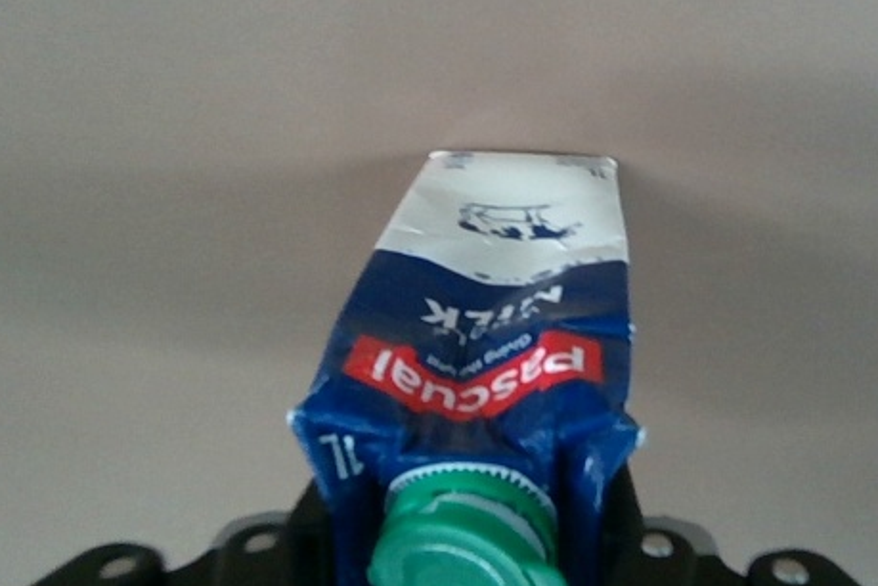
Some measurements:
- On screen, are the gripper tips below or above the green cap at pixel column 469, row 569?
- Above
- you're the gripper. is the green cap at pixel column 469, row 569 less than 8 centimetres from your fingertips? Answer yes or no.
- Yes
